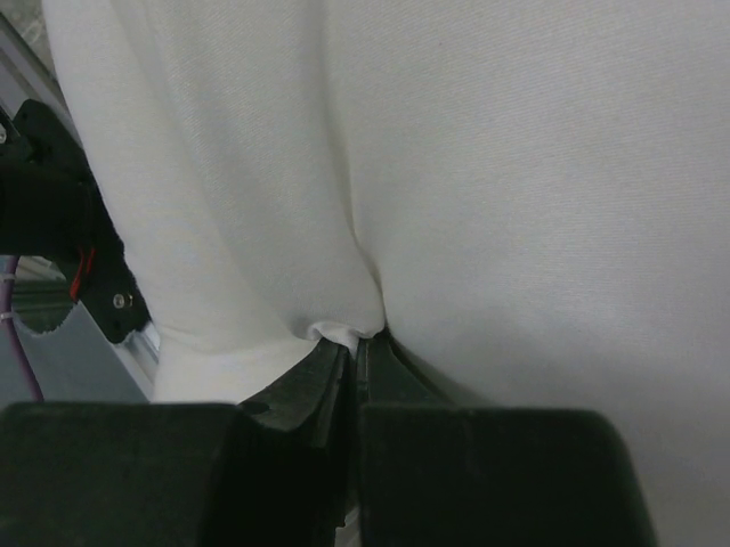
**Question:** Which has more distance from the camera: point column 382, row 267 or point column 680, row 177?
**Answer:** Point column 382, row 267.

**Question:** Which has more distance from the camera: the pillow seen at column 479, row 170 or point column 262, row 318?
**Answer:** Point column 262, row 318.

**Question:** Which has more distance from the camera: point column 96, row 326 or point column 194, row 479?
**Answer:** Point column 96, row 326.

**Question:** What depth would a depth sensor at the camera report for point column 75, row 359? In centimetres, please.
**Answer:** 33.6 cm.

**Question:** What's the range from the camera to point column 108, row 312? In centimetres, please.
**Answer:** 31.4 cm.

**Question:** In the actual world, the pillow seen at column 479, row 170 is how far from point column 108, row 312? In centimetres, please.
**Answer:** 30.8 cm.

